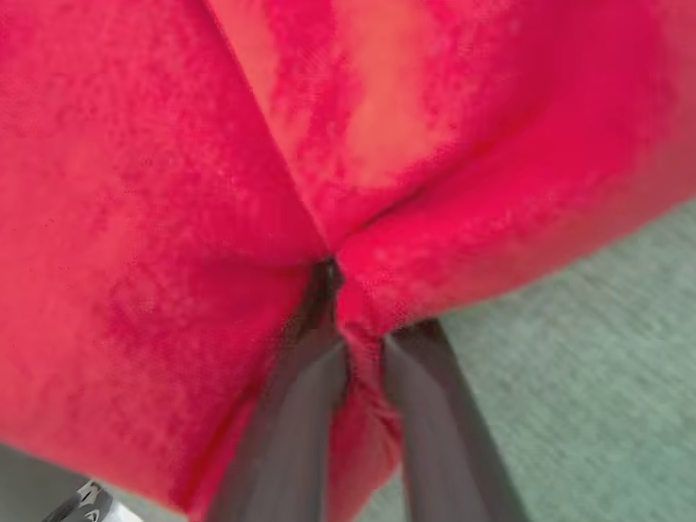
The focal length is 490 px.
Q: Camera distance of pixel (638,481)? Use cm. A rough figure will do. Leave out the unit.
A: 8
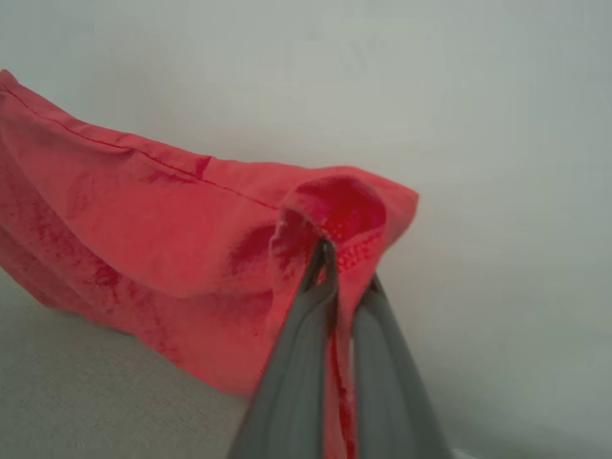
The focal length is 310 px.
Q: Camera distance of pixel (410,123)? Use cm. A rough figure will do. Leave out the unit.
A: 23
